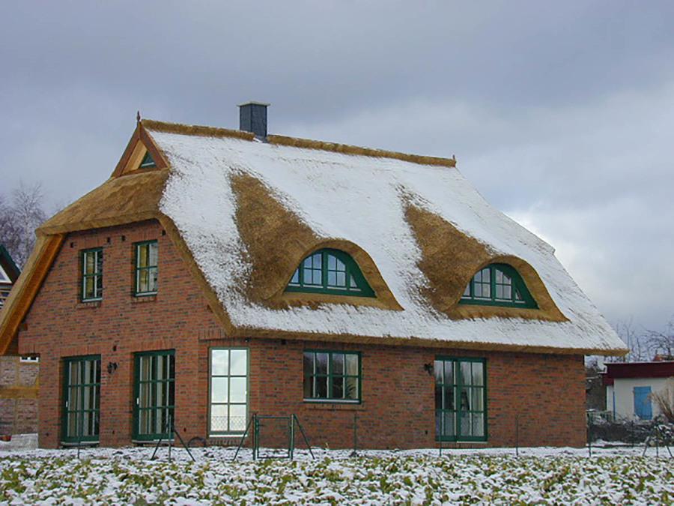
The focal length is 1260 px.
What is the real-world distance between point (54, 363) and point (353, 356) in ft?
25.2

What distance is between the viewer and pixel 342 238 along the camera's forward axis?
29.2 metres

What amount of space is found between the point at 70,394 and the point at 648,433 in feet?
54.4

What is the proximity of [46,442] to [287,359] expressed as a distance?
7.29m

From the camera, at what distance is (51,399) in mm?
31359

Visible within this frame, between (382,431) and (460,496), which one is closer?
(460,496)

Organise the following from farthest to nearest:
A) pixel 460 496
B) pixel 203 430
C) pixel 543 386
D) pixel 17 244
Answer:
pixel 17 244 → pixel 543 386 → pixel 203 430 → pixel 460 496

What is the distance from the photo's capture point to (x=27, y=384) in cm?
4356

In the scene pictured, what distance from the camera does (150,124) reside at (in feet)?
106

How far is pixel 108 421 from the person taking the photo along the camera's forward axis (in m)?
29.9

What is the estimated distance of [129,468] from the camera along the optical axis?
825 inches

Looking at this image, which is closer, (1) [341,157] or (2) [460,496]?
(2) [460,496]

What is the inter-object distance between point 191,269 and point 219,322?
54.7 inches

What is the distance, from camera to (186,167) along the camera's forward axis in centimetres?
3092

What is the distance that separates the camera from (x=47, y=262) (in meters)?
31.7

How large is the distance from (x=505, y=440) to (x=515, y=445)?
1.21ft

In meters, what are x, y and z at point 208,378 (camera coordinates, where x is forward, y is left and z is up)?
(28.09, 2.85, -2.80)

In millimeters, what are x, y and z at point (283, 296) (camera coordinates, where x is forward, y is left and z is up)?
(28281, 1198, -972)

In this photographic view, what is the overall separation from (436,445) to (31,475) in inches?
510

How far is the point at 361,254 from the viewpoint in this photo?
29828 mm

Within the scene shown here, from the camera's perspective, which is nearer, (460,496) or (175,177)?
(460,496)

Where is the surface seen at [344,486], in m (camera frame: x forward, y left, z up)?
(19.81, -0.11, -3.66)

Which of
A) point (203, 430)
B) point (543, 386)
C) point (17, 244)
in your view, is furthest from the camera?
point (17, 244)
